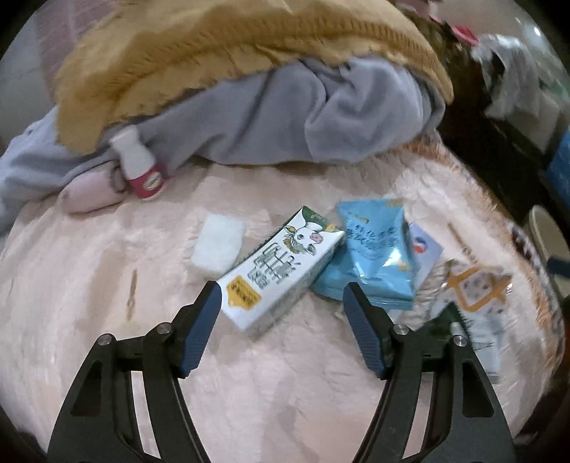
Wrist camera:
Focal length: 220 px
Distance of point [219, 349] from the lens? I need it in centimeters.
It's about 16.4 centimeters away.
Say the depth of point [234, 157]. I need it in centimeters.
It's roughly 26.8 centimeters from the lens.
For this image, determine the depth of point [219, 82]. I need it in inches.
Depth: 8.0 inches.
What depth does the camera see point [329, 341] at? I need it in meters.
0.166 meters, roughly.
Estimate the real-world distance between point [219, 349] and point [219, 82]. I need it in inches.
10.9 inches
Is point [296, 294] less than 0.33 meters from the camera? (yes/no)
yes
